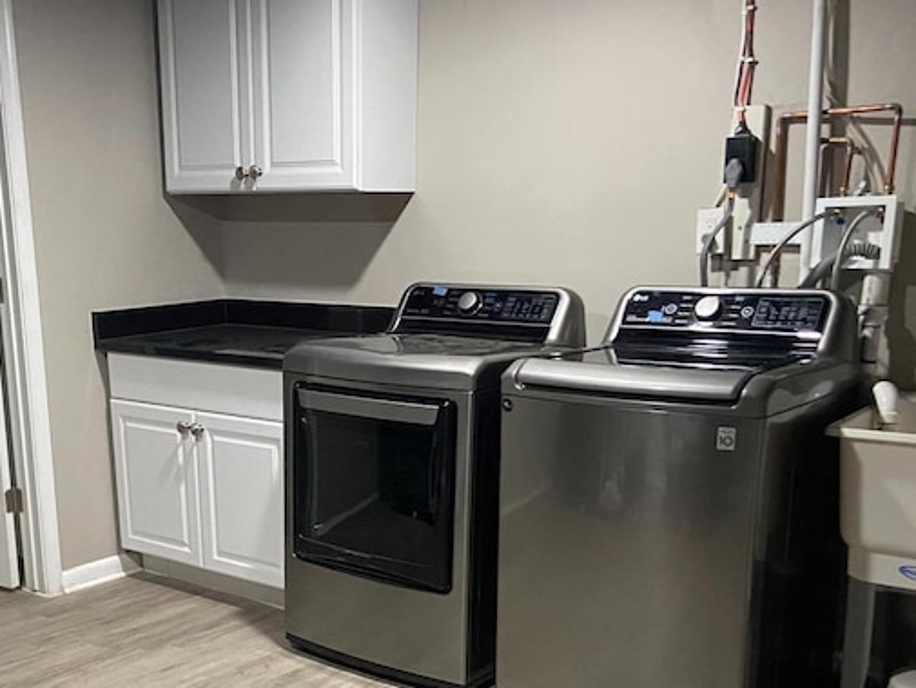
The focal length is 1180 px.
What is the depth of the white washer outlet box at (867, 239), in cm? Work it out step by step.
Endpoints: (812, 232), (900, 232)
Actual size ≈ 22.2 cm
Size in pixels = 900 - 812 = 88 px
Distance = focal length · actual size / size in pixels = 1180 · 22.2 / 88 = 297.7 cm
